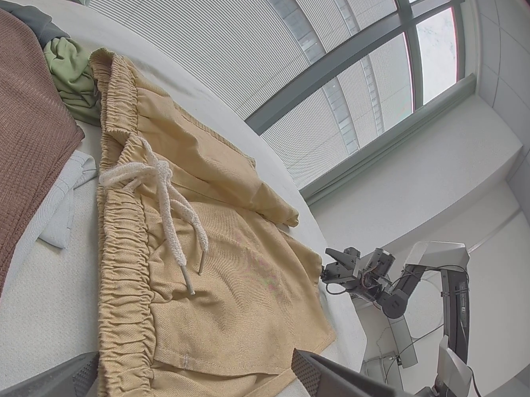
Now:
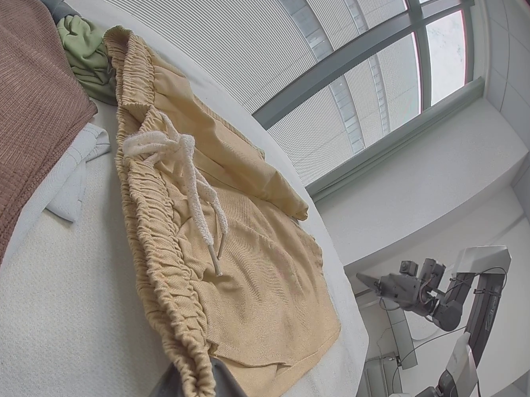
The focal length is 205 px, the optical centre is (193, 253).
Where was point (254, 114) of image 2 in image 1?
[248, 119]
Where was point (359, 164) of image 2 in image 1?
[354, 165]
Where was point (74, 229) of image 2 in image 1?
[64, 254]
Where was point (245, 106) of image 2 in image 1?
[238, 112]
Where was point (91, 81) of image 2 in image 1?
[79, 105]
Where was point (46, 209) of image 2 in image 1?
[39, 239]
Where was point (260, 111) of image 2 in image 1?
[254, 116]
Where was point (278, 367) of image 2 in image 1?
[259, 377]
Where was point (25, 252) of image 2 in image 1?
[22, 279]
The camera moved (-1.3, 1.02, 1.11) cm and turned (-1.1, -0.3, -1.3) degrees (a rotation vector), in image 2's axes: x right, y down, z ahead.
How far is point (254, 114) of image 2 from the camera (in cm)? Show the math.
In image 1: (248, 119)
Lens distortion: too large to triangulate
Depth by eye: about 125.7 cm
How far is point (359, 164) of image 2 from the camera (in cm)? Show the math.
In image 1: (354, 165)
Lens distortion: too large to triangulate
Depth by eye: about 149.9 cm
